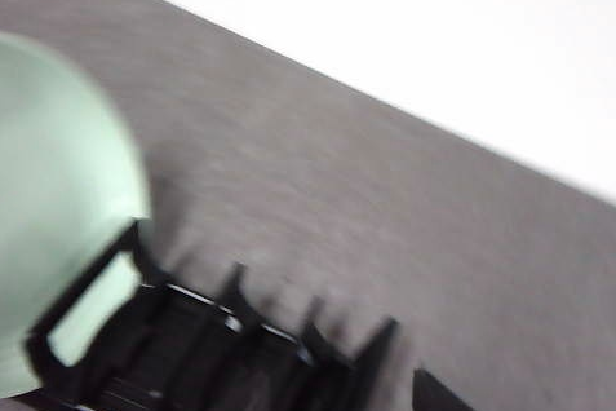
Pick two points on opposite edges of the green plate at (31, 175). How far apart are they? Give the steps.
Real size ≈ 20.0 cm
Edge pixels: (32, 42), (32, 388)
Size in pixels = 388 − 42 = 346 px
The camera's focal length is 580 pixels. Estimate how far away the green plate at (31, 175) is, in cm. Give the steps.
Distance from the camera = focal length × real size ÷ size in pixels = 580 × 20.0 ÷ 346 = 33.5 cm
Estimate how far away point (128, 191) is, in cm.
41.3
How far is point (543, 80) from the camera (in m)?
0.583
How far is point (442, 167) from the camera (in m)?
0.608
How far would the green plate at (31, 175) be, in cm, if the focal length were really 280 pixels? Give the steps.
Distance from the camera = focal length × real size ÷ size in pixels = 280 × 20.0 ÷ 346 = 16.2 cm
